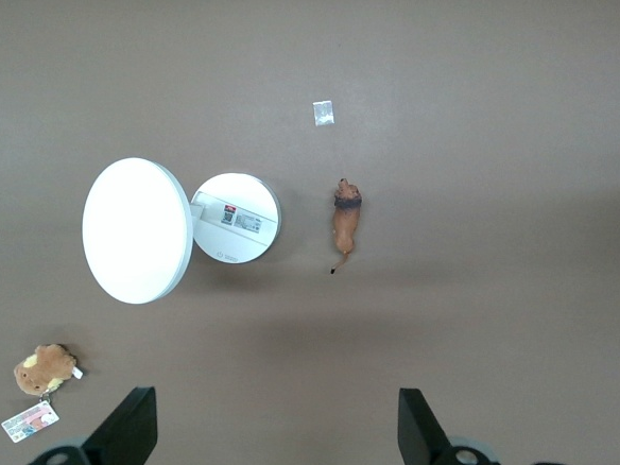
Prompt: How far from the camera would you say pixel (505, 366) is? I need it in cm.
Response: It's 57.1cm away.

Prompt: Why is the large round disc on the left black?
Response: The large round disc on the left is white, not black.

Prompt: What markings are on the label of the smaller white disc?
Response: A QR code and small printed text

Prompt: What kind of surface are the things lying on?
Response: A plain, smooth grey-brown surface

Prompt: I want to know how far the brown plush toy at (46, 368) is from the camera. I need it in cm.
Response: Looks like 57.8cm.

